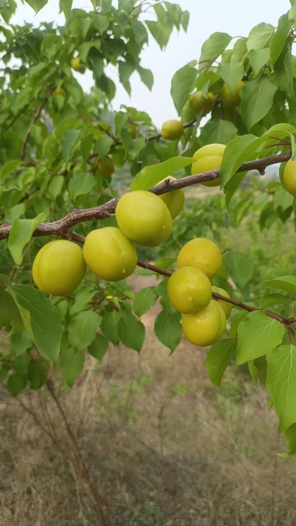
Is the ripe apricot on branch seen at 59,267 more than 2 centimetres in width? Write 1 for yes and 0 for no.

1

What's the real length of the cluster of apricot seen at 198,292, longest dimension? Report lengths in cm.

About 8.7 centimetres.

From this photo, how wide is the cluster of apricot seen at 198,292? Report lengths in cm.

Around 4.6 centimetres across.

